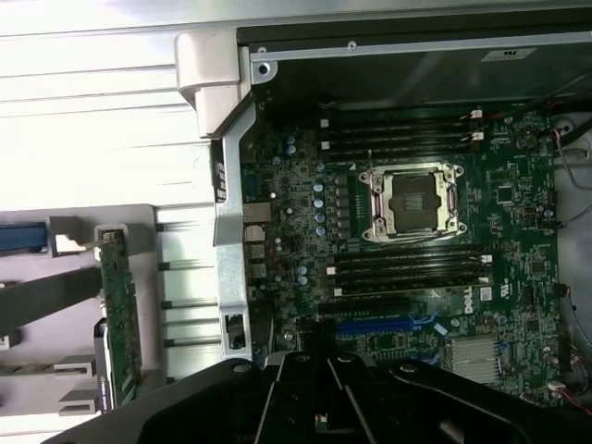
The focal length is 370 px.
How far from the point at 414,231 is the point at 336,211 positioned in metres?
0.08

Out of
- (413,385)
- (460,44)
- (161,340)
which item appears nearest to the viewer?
(413,385)

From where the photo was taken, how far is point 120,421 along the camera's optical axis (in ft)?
0.26

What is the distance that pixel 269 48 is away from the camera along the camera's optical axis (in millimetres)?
200

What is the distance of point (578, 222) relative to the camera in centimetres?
36.5

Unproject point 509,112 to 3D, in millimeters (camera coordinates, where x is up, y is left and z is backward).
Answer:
(104, -194, -327)

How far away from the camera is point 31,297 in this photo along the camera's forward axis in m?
0.27

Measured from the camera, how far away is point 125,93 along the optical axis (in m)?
0.36

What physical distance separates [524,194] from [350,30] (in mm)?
260

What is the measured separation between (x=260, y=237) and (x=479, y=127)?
0.753ft

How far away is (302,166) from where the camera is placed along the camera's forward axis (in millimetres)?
349

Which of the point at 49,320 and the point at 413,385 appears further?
the point at 49,320

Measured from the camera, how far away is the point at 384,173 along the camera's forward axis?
0.35 meters

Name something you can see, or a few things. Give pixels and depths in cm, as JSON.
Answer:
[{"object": "gpu", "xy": [119, 304], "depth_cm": 31.1}]

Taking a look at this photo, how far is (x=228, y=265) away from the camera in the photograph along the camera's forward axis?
0.664ft

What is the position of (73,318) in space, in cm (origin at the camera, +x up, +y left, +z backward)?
(-9.3, 22.4, -36.5)

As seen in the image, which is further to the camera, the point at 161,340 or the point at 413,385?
the point at 161,340

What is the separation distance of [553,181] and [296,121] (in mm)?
259
